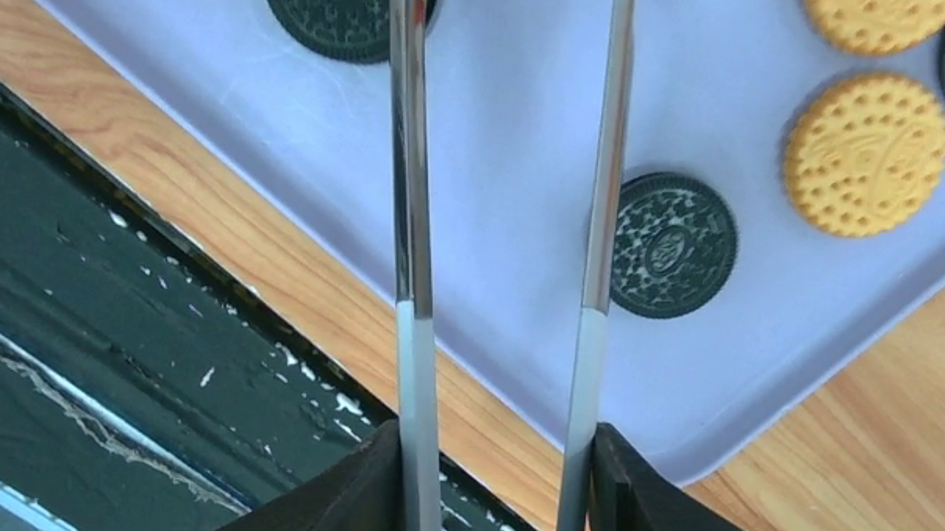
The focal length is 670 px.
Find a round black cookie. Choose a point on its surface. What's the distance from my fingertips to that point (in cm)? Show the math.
Where the fingertips would meet: at (499, 439), depth: about 14.9 cm
Round black cookie: at (677, 244), depth: about 20.9 cm
Forward = object depth - fingertip depth = 20.9 - 14.9 = 6.0 cm
Right of the fingertips: about 5.3 cm
Down from the fingertips: about -5.3 cm
Distance = sqrt(forward^2 + right^2 + down^2) = sqrt(6.0^2 + 5.3^2 + (-5.3)^2) = 9.6 cm
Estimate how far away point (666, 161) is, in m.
0.211
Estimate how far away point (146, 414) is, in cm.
24.4
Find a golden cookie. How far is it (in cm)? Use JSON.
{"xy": [870, 139], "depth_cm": 19.8}
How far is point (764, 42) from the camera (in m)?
0.197
